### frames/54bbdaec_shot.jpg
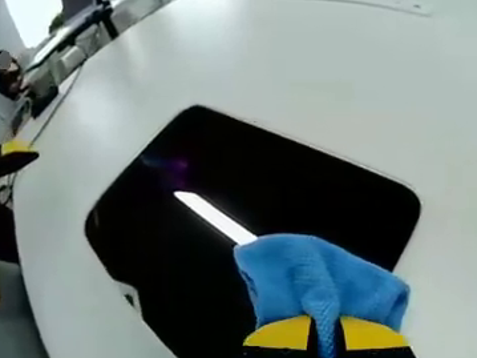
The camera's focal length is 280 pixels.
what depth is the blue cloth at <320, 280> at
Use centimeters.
Around 11.2 cm.
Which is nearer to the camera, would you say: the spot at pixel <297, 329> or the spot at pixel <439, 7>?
That would be the spot at pixel <297, 329>.
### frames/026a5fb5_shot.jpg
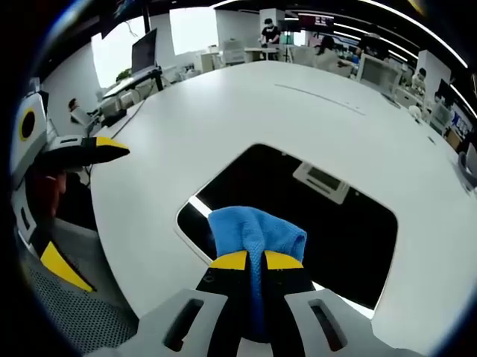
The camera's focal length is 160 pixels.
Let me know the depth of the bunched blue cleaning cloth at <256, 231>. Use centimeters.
I'd say 11.8 cm.
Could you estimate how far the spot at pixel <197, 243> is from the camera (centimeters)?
The camera is 13.7 cm from the spot at pixel <197, 243>.
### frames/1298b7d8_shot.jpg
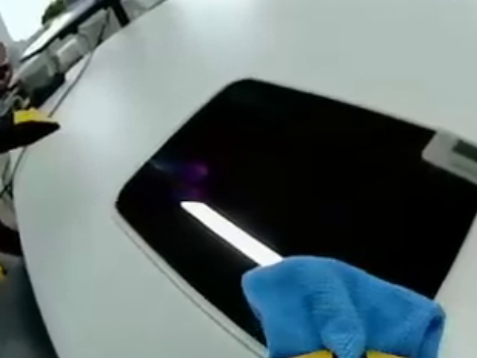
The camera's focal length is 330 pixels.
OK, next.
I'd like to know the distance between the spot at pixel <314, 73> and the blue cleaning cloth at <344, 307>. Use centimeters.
Around 21.6 cm, point to point.
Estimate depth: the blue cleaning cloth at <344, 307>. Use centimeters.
10.9 cm or so.
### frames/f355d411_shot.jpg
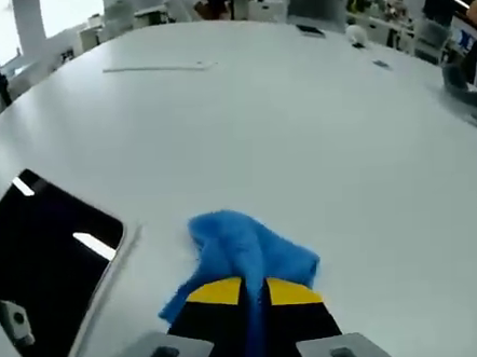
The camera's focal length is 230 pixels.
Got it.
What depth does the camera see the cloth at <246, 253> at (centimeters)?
It's about 11.8 cm away.
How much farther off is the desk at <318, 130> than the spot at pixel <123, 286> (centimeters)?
Roughly 11.1 cm.
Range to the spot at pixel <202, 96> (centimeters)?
Close to 30.2 cm.
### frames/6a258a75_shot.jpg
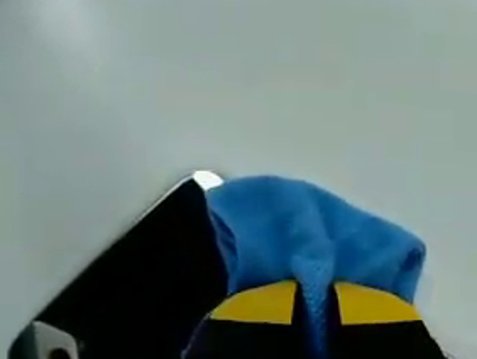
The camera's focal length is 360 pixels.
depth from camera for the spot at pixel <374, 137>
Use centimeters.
It's roughly 16.4 cm from the lens.
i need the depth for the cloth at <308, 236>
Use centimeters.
Roughly 12.0 cm.
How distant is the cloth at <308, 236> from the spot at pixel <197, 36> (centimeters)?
Best guess: 16.6 cm.
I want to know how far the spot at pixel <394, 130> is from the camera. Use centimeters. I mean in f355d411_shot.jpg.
Maybe 24.5 cm.
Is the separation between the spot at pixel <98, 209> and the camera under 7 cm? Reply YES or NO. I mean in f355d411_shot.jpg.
NO.
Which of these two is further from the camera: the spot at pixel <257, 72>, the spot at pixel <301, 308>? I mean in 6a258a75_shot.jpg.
The spot at pixel <257, 72> is further away.
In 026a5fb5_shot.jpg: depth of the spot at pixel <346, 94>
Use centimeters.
About 42.7 cm from the camera.
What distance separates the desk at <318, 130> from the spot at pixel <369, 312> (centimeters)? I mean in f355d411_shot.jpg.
About 19.3 cm, straight-line.
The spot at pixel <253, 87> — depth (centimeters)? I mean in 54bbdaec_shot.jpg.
Maybe 26.8 cm.
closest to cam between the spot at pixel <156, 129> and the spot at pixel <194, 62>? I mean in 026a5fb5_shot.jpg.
The spot at pixel <156, 129>, I think.
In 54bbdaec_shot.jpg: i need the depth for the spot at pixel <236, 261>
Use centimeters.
Its depth is about 13.8 cm.
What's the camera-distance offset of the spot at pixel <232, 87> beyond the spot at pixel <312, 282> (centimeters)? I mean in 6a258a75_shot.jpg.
The spot at pixel <232, 87> sits 9.0 cm further back.
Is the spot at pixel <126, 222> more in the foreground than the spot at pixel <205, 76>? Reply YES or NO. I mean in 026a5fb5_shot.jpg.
YES.
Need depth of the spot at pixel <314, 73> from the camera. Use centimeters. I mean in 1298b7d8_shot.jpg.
About 26.9 cm from the camera.
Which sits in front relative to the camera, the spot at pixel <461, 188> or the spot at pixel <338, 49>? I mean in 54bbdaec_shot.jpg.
The spot at pixel <461, 188>, I think.
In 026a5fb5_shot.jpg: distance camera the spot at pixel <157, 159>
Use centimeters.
The spot at pixel <157, 159> sits about 22.6 cm away.
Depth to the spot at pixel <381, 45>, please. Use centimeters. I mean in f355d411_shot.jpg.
Its depth is about 64.4 cm.
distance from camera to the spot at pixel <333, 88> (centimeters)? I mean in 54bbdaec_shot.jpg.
22.9 cm, roughly.
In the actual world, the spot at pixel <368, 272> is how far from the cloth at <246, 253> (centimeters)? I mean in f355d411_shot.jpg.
About 9.2 cm, straight-line.
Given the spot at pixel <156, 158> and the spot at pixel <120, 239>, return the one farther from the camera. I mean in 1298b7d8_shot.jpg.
It would be the spot at pixel <156, 158>.
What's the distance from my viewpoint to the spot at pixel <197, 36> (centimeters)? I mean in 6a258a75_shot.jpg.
22.7 cm, roughly.
